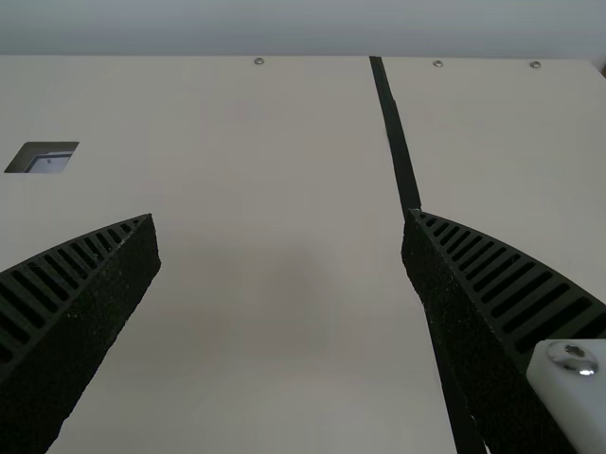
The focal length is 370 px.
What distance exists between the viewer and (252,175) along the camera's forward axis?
0.391m

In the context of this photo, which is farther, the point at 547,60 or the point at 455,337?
the point at 547,60

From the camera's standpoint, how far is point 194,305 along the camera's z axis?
0.983 ft

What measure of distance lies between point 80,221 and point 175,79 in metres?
0.250

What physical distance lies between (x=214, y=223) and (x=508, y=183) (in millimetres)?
309

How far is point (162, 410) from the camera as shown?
9.99 inches

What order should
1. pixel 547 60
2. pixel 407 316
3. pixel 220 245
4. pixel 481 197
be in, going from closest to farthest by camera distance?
pixel 407 316, pixel 220 245, pixel 481 197, pixel 547 60

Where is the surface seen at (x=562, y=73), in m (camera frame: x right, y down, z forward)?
(0.369, -0.218, 0.523)

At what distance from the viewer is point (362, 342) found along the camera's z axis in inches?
11.26

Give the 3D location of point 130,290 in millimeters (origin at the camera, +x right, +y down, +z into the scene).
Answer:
(-49, 18, 104)

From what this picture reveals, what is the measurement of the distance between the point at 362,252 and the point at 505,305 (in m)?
0.260

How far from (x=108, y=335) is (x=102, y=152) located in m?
0.378

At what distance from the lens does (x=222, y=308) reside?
11.78 inches

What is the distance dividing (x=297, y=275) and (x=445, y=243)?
22.8 cm

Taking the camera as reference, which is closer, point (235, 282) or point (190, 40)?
point (235, 282)

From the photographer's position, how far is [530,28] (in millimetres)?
559

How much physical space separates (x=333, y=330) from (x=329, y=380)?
3.8 centimetres

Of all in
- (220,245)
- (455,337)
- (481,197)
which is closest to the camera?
(455,337)

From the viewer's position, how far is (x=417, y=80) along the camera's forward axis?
50.5 cm

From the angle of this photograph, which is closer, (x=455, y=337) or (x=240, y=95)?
(x=455, y=337)

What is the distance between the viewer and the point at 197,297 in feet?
0.999

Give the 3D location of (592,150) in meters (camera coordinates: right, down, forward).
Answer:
(0.335, -0.088, 0.427)

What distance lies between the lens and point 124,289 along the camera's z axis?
101mm
